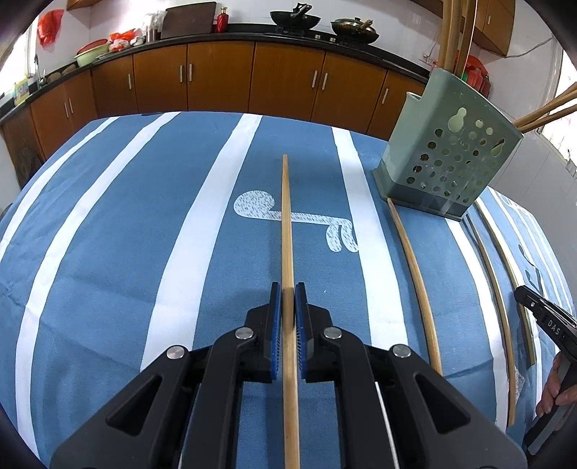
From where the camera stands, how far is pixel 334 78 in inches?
39.20

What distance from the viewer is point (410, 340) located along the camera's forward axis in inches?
4.66

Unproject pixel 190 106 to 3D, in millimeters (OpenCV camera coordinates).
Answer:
(-577, -761, 1075)

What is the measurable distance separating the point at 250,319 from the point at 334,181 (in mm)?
163

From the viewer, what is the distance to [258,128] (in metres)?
0.261

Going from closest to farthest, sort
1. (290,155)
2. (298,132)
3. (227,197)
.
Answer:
(227,197), (290,155), (298,132)

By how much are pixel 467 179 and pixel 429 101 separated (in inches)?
3.90

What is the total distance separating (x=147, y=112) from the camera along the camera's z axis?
1.046 metres

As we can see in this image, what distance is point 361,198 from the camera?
0.661 feet

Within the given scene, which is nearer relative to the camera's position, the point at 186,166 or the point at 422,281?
the point at 422,281

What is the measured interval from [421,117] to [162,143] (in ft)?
0.879

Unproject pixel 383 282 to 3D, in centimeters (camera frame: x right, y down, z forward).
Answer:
(6.7, 3.4, 14.5)

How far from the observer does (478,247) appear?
194 mm

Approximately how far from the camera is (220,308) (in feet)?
0.385

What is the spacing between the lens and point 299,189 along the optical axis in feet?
0.640

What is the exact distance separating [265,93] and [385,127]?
2.562ft

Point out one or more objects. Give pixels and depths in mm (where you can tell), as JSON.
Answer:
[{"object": "stove", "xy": [293, 31]}, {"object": "green perforated holder", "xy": [447, 158], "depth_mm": 159}, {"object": "bamboo chopstick", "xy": [286, 224], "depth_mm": 157}]

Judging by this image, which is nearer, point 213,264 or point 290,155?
point 213,264
